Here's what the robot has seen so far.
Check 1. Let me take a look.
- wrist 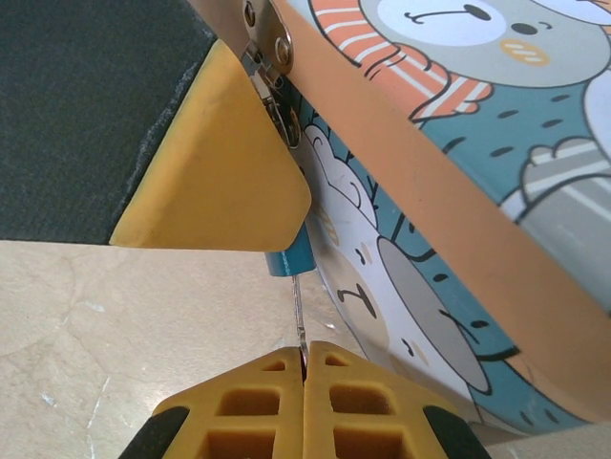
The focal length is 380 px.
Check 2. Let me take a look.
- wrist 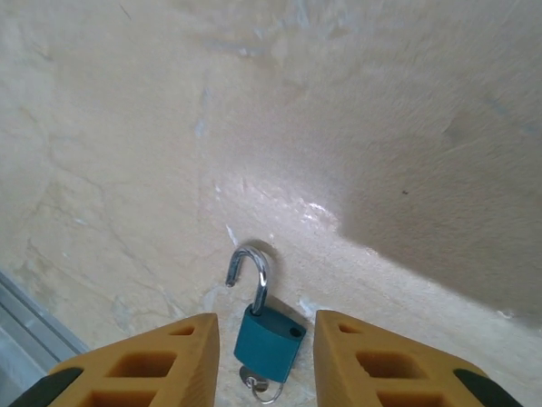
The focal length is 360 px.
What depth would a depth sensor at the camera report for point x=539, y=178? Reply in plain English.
Somewhere near 8.7 cm.

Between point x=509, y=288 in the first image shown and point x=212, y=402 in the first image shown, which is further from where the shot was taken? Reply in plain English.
Point x=212, y=402 in the first image shown, it's more distant.

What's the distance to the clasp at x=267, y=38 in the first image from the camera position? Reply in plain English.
Maybe 7.6 cm.

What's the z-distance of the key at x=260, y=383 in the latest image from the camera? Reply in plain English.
That's 15.7 cm.

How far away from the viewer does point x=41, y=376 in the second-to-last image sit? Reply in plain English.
I'd say 18.7 cm.

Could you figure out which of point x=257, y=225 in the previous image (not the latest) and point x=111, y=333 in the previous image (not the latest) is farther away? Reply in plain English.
It would be point x=111, y=333 in the previous image (not the latest).

